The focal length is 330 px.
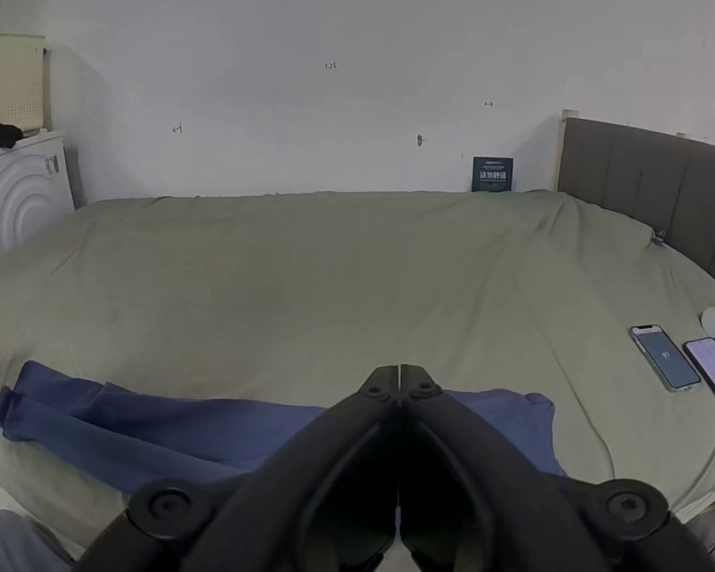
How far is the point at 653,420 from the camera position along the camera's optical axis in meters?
0.286

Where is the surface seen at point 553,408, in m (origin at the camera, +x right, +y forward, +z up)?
(0.213, 0.320, -0.148)

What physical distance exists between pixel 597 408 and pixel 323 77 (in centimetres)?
125.8

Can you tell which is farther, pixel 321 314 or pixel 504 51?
pixel 504 51

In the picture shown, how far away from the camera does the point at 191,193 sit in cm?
129.3

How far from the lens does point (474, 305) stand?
535 mm

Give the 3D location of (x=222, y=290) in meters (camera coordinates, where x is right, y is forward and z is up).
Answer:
(-0.253, 0.601, -0.015)

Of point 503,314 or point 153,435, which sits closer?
point 153,435

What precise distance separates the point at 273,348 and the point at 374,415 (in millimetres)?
410

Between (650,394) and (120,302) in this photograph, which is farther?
(120,302)

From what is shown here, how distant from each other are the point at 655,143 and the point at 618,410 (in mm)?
763

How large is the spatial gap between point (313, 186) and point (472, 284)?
87.9 cm

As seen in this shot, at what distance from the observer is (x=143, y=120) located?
44.66 inches

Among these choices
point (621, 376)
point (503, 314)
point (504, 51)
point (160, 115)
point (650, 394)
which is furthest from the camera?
point (160, 115)

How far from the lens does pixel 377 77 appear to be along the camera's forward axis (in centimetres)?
106.2

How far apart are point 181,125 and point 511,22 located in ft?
4.619

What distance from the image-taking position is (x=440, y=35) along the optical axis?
0.968m

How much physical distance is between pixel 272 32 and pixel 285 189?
62.5 cm

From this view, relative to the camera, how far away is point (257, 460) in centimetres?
27.8

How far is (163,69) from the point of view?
1.031m

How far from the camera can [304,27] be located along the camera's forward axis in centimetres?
96.7

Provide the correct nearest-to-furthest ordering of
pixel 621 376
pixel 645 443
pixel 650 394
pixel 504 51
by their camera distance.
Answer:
1. pixel 645 443
2. pixel 650 394
3. pixel 621 376
4. pixel 504 51

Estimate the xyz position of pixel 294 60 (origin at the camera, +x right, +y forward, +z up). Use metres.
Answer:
(-0.258, 1.032, 0.818)
